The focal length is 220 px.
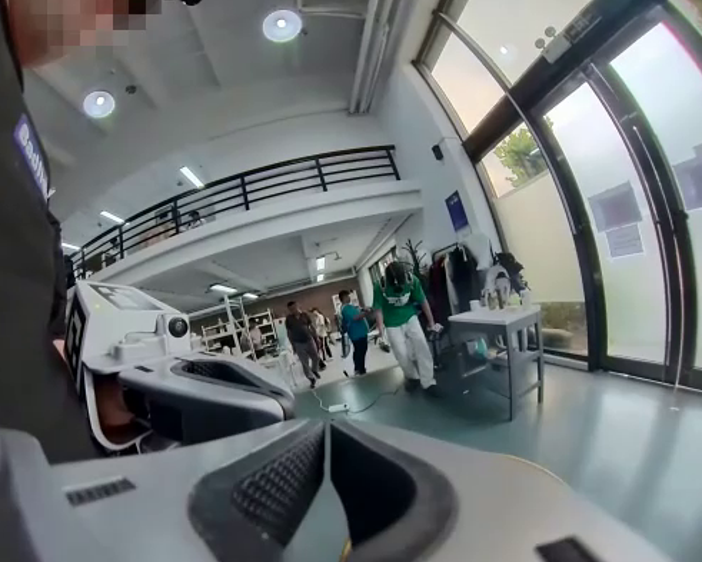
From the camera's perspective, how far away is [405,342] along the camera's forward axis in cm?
250.0

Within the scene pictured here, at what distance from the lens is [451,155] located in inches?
99.76

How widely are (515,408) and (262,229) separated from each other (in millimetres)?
3432

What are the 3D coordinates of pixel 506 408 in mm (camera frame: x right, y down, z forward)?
(1326, 990, 1424)

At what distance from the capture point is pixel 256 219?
2855 millimetres

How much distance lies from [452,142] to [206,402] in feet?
11.215

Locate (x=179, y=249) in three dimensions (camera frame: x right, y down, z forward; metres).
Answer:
(-2.566, -0.560, 2.702)

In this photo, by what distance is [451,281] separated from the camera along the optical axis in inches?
97.34

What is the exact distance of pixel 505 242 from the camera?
2.350 metres

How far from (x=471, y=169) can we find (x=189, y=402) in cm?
329.1

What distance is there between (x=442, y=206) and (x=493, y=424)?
2673mm

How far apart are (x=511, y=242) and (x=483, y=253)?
0.526 m

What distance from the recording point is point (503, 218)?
235.7 cm

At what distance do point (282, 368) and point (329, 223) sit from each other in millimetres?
2532

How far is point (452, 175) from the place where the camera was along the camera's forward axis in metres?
2.620

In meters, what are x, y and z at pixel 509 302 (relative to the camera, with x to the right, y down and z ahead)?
(1.487, 0.159, 1.822)

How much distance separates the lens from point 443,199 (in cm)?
288.6

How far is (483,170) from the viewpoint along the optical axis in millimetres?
2516
